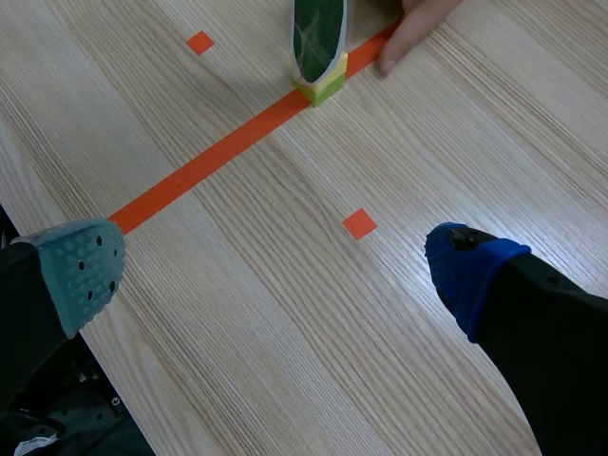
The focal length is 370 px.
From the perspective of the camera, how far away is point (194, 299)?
270 mm

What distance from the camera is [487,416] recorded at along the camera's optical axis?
0.821 ft

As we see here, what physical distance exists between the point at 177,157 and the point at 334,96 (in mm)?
141

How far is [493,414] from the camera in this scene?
0.251 m

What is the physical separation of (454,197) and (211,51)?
0.245m

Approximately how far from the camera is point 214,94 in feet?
1.040

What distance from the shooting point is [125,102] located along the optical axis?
0.315 m

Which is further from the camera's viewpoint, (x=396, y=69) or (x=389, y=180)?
(x=396, y=69)

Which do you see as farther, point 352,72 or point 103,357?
point 352,72

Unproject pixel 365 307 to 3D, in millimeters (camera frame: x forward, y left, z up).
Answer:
(270, -40, -59)

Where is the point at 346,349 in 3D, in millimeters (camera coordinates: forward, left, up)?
(262, -26, -87)

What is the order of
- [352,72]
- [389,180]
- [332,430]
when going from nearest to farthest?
[332,430] → [389,180] → [352,72]

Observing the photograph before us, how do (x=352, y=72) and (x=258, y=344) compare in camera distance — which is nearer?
(x=258, y=344)

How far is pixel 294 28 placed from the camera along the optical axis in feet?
0.866

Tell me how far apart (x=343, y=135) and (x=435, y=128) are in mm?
78

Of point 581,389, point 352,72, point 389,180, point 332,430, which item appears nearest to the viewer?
point 581,389

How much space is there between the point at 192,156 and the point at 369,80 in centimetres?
16.4

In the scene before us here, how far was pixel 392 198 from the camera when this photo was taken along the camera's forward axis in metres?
0.293

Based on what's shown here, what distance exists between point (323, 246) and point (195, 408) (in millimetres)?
144

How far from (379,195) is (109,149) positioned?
222mm

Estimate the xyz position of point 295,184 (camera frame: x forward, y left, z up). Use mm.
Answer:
(295, 11, 33)

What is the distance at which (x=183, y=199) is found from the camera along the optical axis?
291 millimetres

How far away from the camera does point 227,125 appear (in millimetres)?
309
